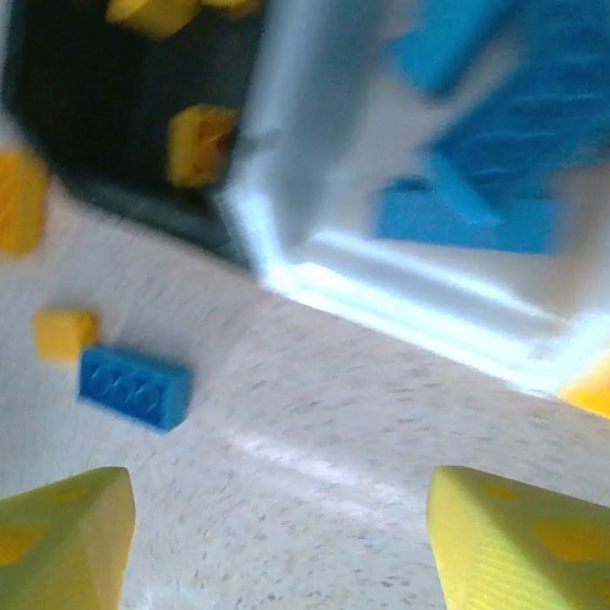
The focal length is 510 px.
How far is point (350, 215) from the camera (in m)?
0.235
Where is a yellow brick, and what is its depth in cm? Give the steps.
Pixel: (15, 191)
Endpoints: (16, 149), (16, 254)
Span in pixels = 254 − 149 = 105 px
Real span ≈ 6.1 cm
Depth = focal length × real span / span in pixels = 510 × 6.1 / 105 = 29.6 cm
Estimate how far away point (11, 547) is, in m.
0.071
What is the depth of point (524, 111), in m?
0.156
